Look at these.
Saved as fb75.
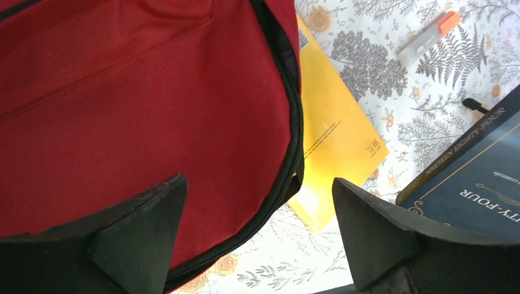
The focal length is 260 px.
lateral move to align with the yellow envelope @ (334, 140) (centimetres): right 9.1
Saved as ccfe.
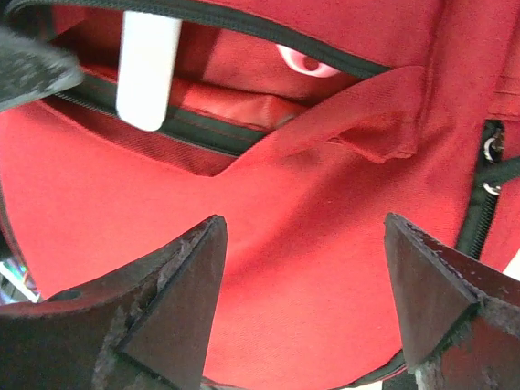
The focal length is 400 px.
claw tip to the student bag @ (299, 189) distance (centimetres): 5.2
